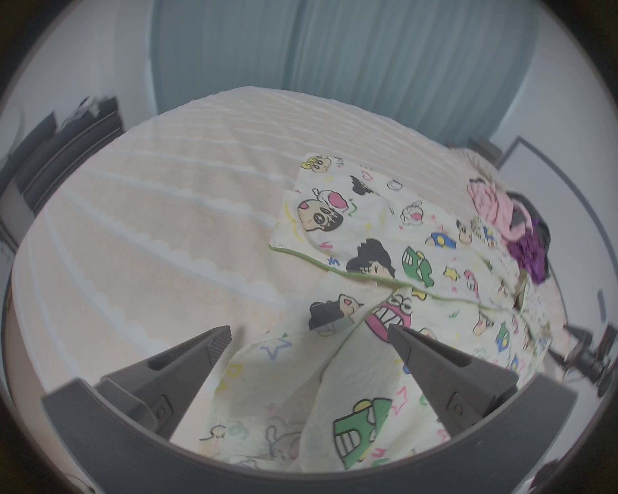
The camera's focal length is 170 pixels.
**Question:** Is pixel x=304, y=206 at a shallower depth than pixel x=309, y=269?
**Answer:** no

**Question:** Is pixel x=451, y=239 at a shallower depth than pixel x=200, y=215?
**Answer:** no

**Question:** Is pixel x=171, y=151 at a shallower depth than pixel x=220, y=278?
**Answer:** no

